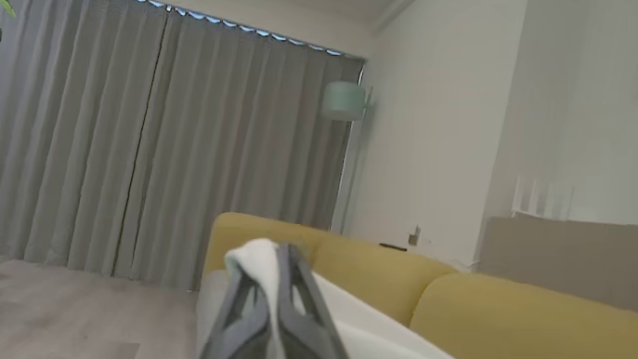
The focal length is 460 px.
[request] Point x=607, y=11 is how far from the camera in meters?
[reply] 1.83
[request] How long would a straight line from point x=416, y=64 to point x=554, y=83 be in meters?
[reply] 0.99
[request] Find the distance between point x=471, y=146 and the camera. In meters, please.
[reply] 1.98
[request] Which lies at a shorter distance from the camera: point x=416, y=64 or point x=209, y=203?
[reply] point x=416, y=64
[request] quick q: point x=554, y=83 under 3 metres from the cam? Write 1 for yes and 0 for no.
[reply] 1
